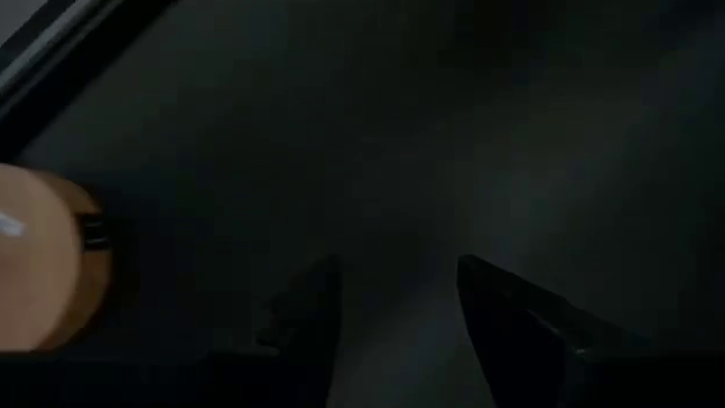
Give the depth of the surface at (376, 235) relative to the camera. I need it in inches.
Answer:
10.7 in.
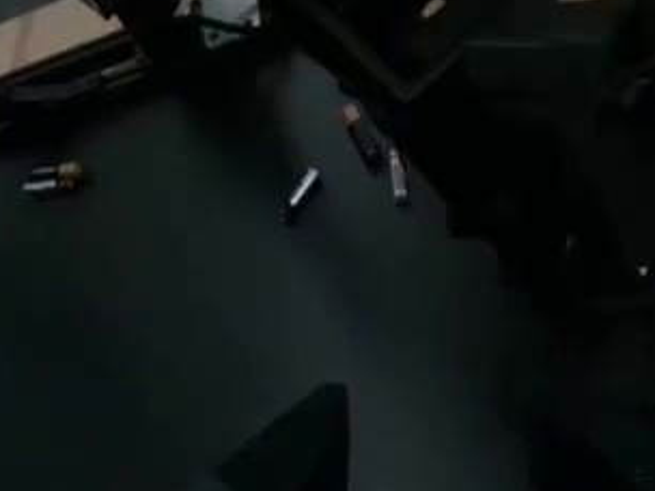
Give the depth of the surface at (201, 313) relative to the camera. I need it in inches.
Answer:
19.2 in.
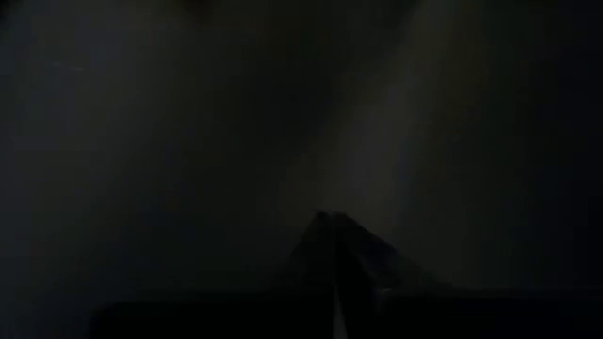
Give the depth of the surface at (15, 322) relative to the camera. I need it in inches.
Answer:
7.4 in.
